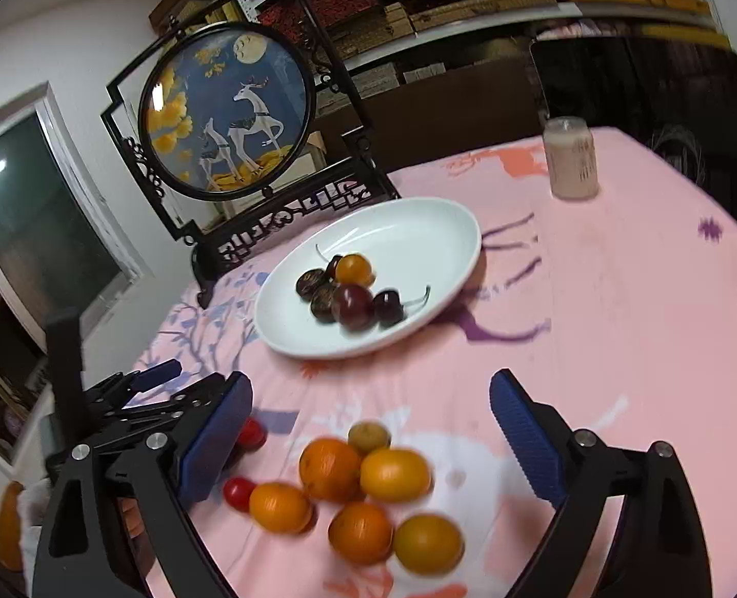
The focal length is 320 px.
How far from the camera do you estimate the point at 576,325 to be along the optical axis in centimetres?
19.6

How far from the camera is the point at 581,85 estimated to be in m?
0.66

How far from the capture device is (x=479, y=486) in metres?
0.15

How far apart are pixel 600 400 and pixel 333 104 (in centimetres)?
129.7

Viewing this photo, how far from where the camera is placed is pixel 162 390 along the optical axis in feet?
1.20

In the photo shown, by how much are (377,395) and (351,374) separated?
0.04 m

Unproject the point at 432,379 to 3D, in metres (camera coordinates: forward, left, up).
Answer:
(0.224, -0.047, -0.059)

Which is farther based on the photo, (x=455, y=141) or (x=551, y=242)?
(x=455, y=141)

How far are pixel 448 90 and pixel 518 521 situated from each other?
45.58 inches

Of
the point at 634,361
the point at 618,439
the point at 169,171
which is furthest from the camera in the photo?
the point at 169,171

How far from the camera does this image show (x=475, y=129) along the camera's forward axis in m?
0.95

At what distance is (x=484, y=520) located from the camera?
133mm

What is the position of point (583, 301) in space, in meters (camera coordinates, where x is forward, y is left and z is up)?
(0.206, -0.169, -0.003)

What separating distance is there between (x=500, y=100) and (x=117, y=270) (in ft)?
5.60

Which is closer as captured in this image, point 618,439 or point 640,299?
point 618,439

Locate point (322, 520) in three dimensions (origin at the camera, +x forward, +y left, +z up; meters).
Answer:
(0.169, 0.030, -0.146)

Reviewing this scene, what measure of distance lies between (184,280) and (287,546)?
1.44m

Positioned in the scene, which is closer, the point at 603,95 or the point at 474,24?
the point at 603,95

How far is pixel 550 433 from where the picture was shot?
7.2 centimetres

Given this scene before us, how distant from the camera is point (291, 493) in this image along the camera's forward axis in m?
0.16

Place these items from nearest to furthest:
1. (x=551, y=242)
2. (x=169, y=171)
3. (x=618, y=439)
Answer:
(x=618, y=439), (x=551, y=242), (x=169, y=171)

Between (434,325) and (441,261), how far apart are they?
3.22 inches

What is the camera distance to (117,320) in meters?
1.03
